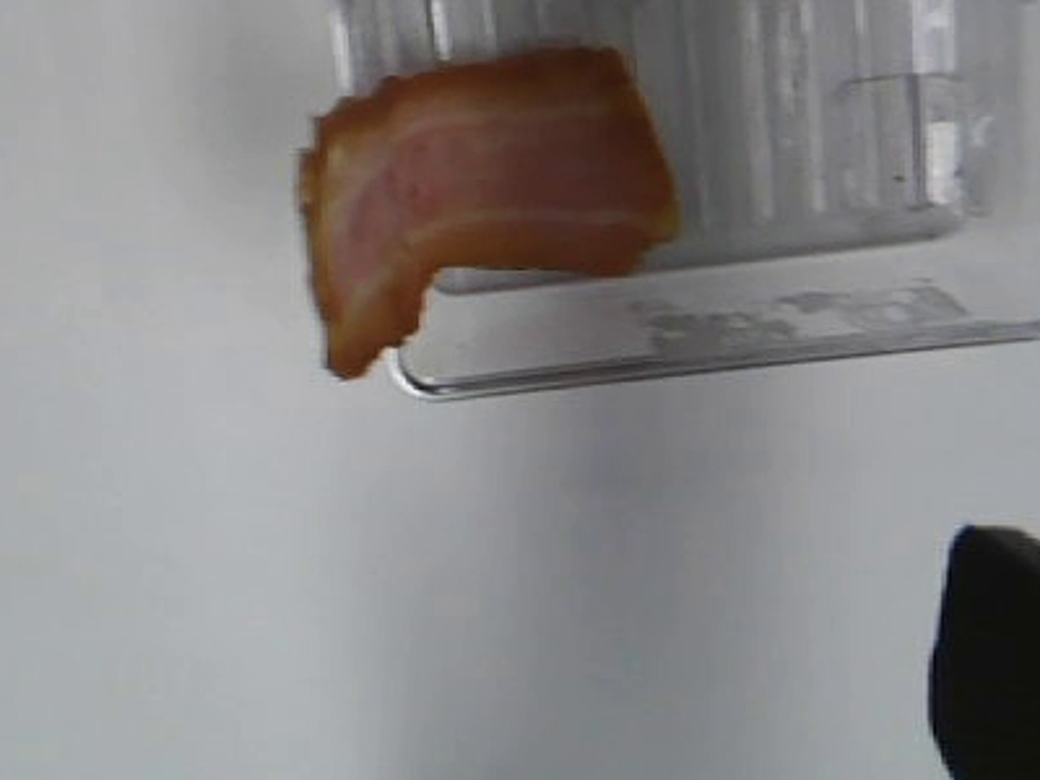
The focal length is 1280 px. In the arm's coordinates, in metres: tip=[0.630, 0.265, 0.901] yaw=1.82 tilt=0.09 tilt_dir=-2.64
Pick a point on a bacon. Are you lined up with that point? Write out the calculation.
Bacon: pixel (523, 162)
Spot straight below the gripper: (433, 242)
Gap right in the image: about 0.019 m
Gap up in the image: about 0.016 m
Image right, in the arm's axes = (cos(yaw), sin(yaw)) = (cos(1.82), sin(1.82)) = (-0.247, 0.969)
Image up, in the arm's axes = (-sin(yaw), cos(yaw)) = (-0.969, -0.247)
Move = gap right * image right + gap up * image up = 0.019 * (-0.247, 0.969) + 0.016 * (-0.969, -0.247) = (-0.020, 0.014) m
Target = tip + move = (0.630, 0.265) + (-0.020, 0.014) = (0.610, 0.279) m
Distance to move = sqrt((-0.020)^2 + 0.014^2) = 0.024 m
Lined up (within 0.02 m)? 0.024 >= 0.02, so no
